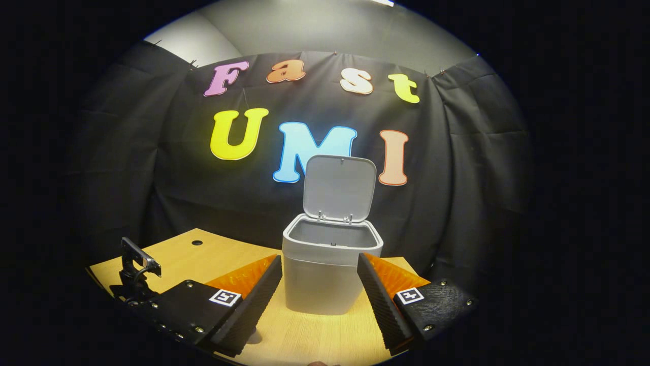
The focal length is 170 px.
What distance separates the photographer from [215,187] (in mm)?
649

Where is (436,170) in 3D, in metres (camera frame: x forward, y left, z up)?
(0.689, -0.600, 0.101)

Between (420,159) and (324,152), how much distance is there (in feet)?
1.60

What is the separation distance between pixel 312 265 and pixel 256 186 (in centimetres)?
51.2

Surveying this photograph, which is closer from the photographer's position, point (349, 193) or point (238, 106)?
point (349, 193)

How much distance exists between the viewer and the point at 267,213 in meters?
0.68

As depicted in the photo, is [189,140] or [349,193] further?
[189,140]

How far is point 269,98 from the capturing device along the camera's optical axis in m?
0.65

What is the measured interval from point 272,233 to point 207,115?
0.77 meters

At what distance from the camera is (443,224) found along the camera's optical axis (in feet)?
2.30

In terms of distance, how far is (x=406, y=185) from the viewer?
0.71 metres

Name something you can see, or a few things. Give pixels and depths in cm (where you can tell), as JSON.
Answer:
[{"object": "small stand", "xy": [136, 272]}, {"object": "bin", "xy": [327, 270], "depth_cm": 26.6}]

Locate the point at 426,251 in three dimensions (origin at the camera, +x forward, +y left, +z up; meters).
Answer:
(0.719, -0.598, -0.423)

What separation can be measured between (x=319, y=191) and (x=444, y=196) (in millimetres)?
711

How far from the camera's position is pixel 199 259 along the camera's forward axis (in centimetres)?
42.4

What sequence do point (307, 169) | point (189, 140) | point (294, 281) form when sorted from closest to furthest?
1. point (294, 281)
2. point (307, 169)
3. point (189, 140)

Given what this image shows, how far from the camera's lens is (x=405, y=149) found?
2.287 feet

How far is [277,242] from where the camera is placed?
0.70 metres
